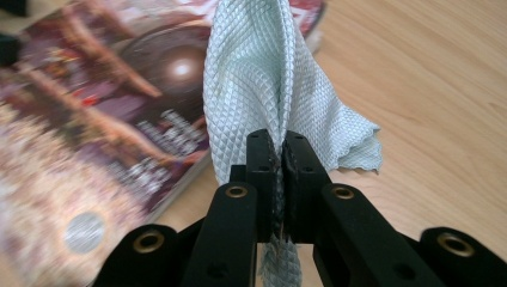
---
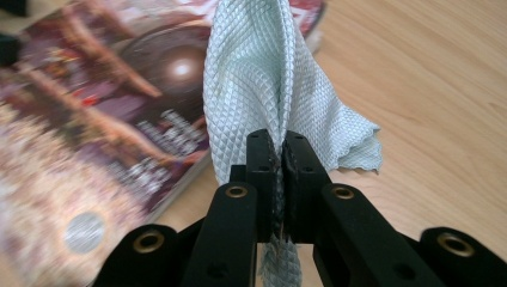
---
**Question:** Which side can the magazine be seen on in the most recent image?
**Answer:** Left

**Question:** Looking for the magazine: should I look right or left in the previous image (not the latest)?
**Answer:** Left

